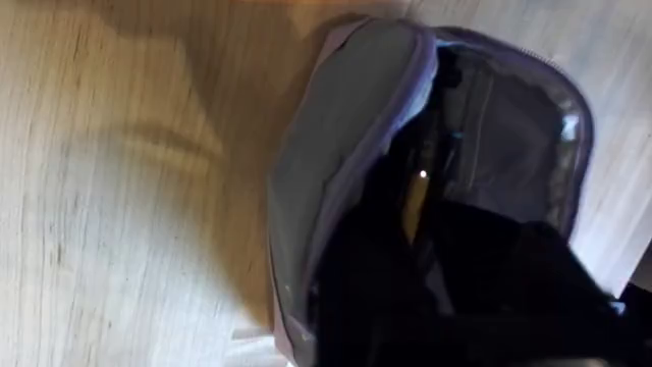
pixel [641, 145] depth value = 33 centimeters
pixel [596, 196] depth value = 33 centimeters
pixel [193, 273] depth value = 22 centimeters
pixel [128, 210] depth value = 19 centimeters
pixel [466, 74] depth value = 20 centimeters
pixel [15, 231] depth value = 18 centimeters
